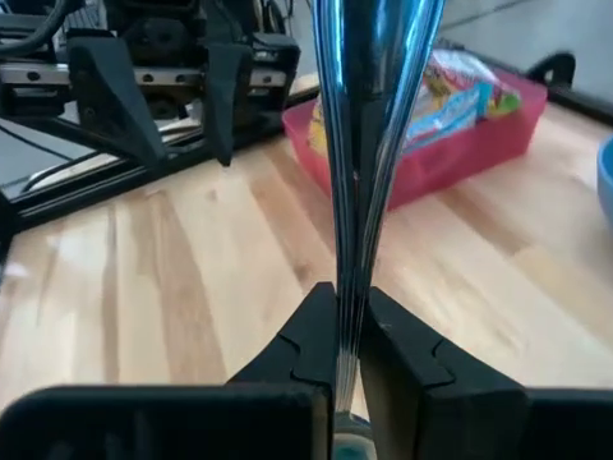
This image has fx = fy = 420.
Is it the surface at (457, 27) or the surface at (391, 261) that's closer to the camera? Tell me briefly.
Going with the surface at (391, 261).
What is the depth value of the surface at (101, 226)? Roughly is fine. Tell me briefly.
549 millimetres from the camera.
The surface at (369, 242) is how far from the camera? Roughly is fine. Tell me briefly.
Estimated at 90 millimetres.
